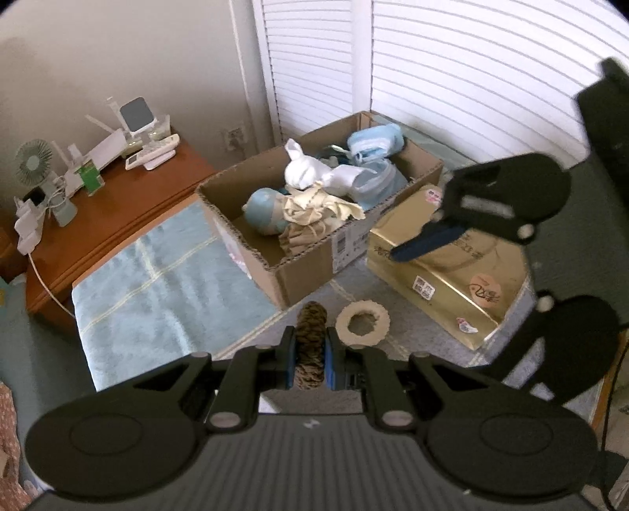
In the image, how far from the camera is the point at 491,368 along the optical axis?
115 millimetres

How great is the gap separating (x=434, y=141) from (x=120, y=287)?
493mm

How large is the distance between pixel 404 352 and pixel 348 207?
131 millimetres

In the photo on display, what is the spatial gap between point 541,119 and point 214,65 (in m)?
0.826

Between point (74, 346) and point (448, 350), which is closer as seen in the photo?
point (448, 350)

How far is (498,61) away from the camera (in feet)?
0.846

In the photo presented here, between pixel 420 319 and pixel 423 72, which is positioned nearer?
pixel 420 319

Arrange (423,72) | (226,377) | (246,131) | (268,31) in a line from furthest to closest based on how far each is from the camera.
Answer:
(246,131)
(268,31)
(423,72)
(226,377)

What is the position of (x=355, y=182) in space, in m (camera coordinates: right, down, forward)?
(0.043, -0.078, 0.272)

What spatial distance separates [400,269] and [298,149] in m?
0.168

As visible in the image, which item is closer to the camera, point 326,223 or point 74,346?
point 326,223

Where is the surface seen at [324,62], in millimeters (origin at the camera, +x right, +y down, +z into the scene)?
(31, -468, 561)

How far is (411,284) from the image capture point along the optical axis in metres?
0.235

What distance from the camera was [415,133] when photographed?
43.1 cm

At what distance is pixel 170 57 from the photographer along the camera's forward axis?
1.911ft

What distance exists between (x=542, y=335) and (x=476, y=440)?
9.3 cm

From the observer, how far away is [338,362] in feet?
0.352

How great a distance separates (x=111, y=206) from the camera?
0.475 meters

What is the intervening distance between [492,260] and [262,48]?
846 mm

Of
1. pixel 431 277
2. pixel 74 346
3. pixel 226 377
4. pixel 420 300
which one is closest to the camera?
pixel 226 377

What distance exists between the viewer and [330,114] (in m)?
0.669

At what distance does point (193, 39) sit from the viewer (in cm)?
58.6

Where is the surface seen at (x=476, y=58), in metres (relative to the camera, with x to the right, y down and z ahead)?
(0.230, -0.286, 0.282)
